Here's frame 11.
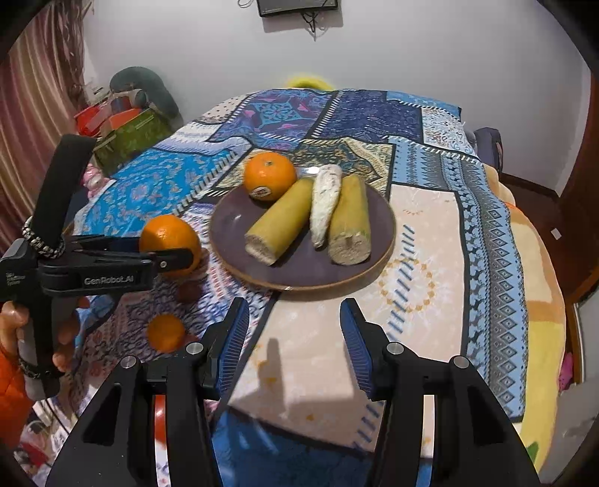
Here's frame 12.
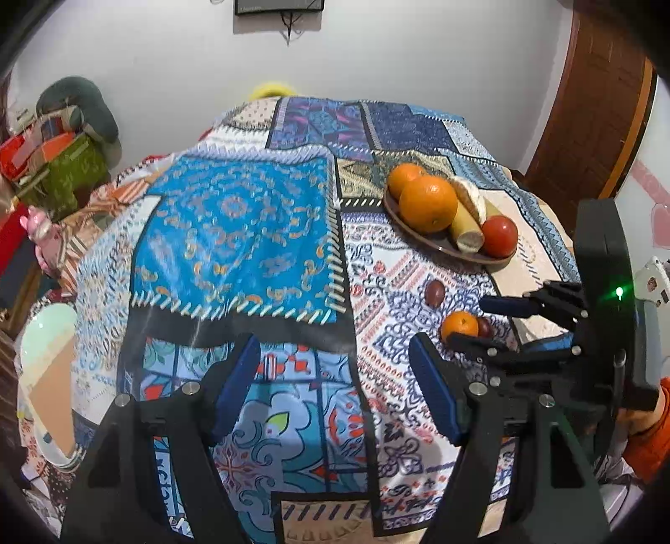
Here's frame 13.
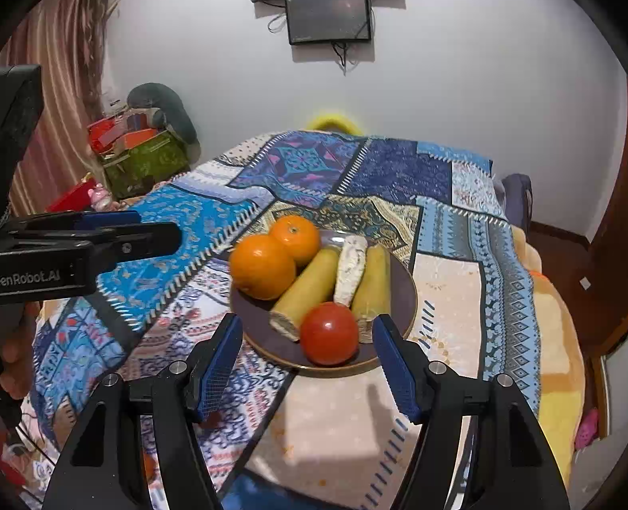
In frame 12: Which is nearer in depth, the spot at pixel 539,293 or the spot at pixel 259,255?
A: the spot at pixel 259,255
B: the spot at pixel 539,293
B

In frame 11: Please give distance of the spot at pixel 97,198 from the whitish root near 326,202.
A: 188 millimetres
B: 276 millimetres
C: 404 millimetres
C

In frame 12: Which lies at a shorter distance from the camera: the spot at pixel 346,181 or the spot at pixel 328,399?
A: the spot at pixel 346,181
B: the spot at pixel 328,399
B

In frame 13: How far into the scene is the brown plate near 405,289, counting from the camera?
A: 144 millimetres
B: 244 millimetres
B

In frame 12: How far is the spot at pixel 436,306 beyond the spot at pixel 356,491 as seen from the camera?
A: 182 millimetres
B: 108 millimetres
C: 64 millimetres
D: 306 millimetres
B

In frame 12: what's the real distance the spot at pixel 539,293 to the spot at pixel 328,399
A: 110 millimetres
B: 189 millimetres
B

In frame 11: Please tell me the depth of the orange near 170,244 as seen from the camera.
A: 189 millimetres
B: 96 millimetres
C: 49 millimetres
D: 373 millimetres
A

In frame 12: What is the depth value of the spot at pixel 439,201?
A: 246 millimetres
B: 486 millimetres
A

